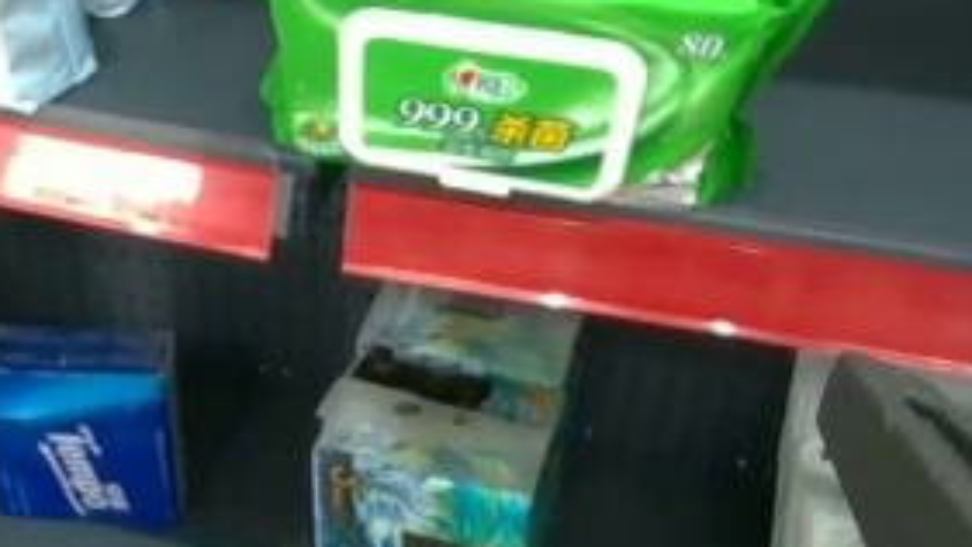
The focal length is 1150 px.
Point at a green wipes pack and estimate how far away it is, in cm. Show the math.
Pixel: (527, 50)
Edges: (278, 34), (771, 69)
Apparent span = √((771 - 278)² + (69 - 34)²) = 494 px
Actual span ≈ 18.4 cm
Depth = focal length · actual span / apparent span = 1150 · 18.4 / 494 = 42.8 cm
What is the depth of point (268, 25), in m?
0.586
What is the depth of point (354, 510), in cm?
68.7
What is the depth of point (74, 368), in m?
0.780
